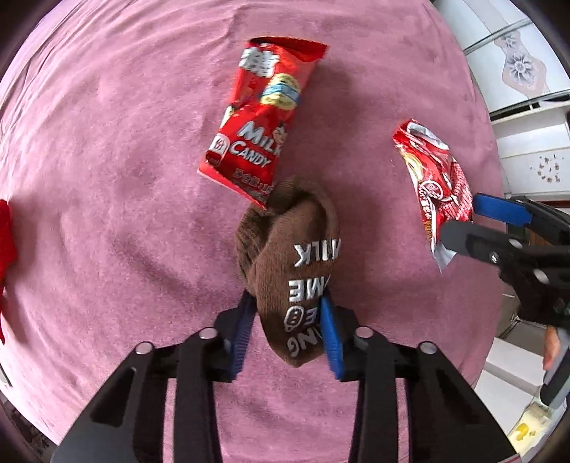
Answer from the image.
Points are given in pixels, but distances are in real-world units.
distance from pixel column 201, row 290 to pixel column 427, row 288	15.5 centimetres.
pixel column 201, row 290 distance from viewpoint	10.7 centimetres.
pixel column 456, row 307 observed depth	14.9 centimetres.
